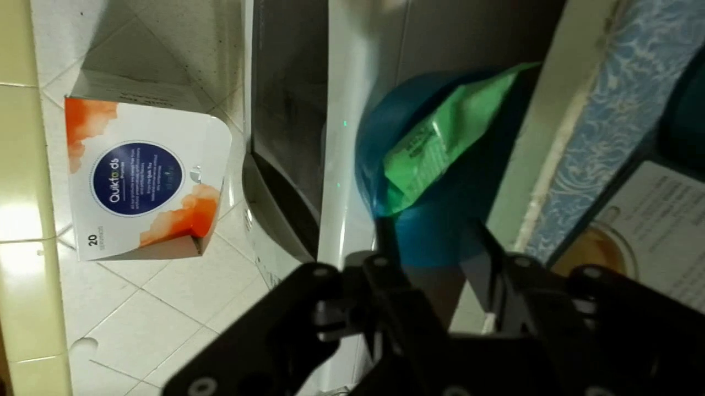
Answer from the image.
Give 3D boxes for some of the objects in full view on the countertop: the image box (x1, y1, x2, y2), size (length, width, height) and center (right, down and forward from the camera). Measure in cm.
white orange cardboard box: [65, 70, 231, 260]; [14.0, 10.8, 12.8]; [-19.0, -3.4, 37.3] cm

